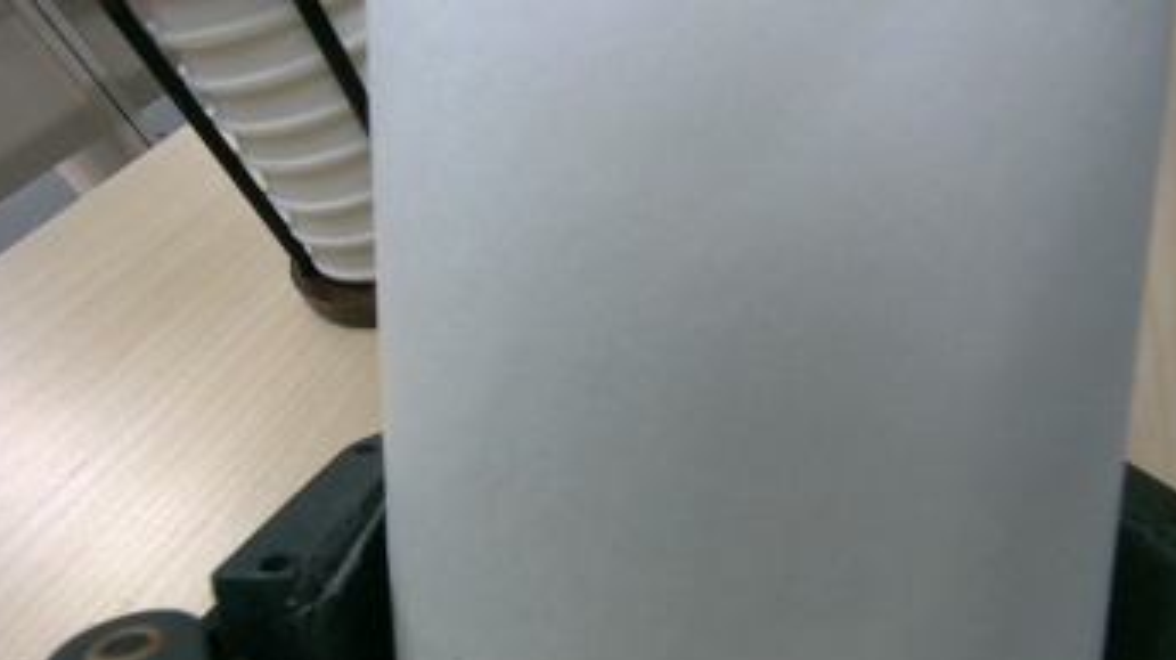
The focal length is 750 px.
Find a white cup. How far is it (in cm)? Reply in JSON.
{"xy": [750, 412], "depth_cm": 5.3}
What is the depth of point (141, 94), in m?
1.508
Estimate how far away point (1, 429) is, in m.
0.297
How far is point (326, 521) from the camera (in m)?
0.072
